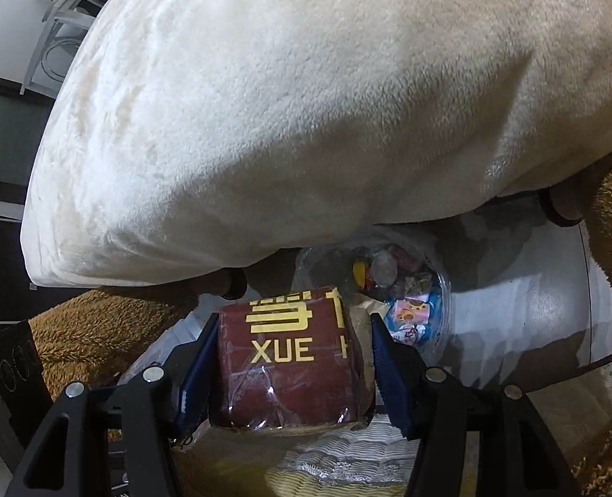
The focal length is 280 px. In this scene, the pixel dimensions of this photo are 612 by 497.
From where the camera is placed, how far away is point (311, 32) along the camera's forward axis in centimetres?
8.0

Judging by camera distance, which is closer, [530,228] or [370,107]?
[370,107]

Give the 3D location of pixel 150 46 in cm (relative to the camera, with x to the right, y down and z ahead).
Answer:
(-9.8, -13.1, 12.7)

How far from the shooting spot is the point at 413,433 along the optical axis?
6.1cm

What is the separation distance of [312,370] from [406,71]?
0.347 feet

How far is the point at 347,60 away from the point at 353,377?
0.108 metres

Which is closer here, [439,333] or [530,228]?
[439,333]

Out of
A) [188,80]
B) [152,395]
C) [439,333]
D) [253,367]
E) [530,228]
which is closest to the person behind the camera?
[152,395]

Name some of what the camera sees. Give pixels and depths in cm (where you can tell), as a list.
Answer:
- glossy maroon wrapped box [291, 355]: 9.0 cm
- transparent trash-filled bag [407, 300]

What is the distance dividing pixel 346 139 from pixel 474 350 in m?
0.482

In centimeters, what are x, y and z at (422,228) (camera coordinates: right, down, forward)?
(17.4, -3.0, 39.8)

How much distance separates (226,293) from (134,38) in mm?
511

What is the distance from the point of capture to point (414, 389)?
7.0 centimetres

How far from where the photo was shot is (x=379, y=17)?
0.229 ft

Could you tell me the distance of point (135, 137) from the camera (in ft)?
0.442

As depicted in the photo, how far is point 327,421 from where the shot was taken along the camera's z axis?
0.078 meters

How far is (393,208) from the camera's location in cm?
17.7

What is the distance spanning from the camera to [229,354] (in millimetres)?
92
